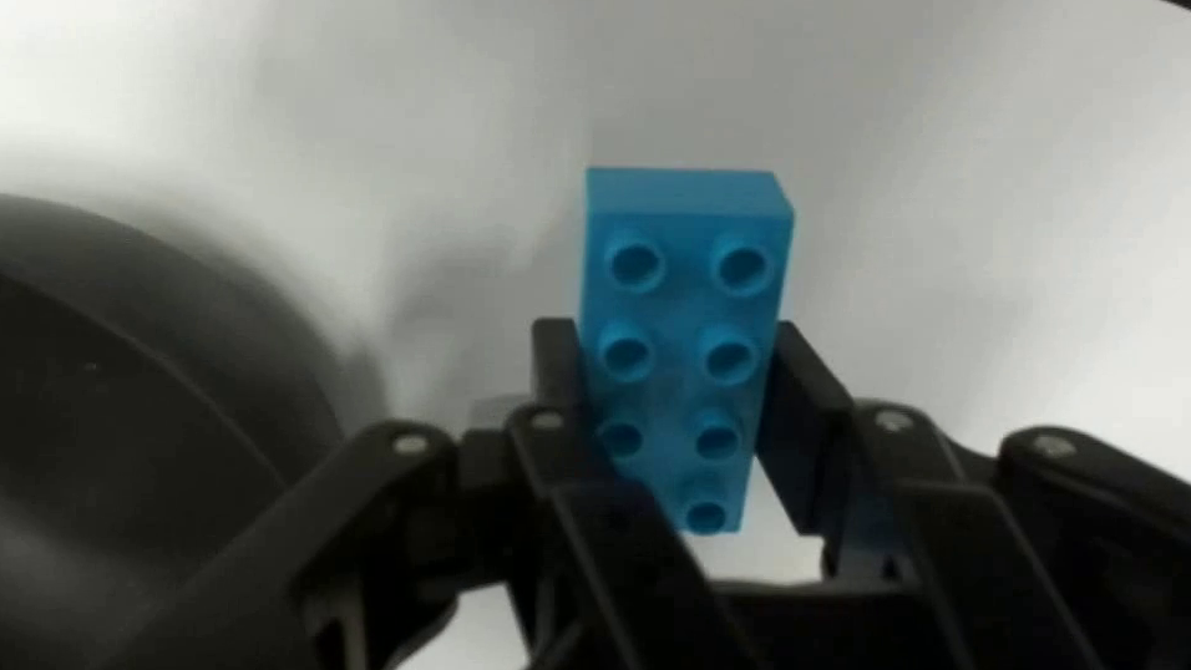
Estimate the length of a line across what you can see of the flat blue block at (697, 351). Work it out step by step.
Physical size ≈ 3.2 cm
Edges: (578, 343), (770, 356)
Size in pixels = √((770 − 578)² + (356 − 343)²) = 192 px
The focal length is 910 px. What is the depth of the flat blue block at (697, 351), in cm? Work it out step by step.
Depth = focal length × physical size / size in pixels = 910 × 3.2 / 192 = 15.2 cm
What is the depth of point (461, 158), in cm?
19.5
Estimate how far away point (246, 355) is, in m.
0.181
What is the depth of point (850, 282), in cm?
19.4
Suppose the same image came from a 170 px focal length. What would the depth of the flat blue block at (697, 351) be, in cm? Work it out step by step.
Depth = focal length × physical size / size in pixels = 170 × 3.2 / 192 = 2.8 cm
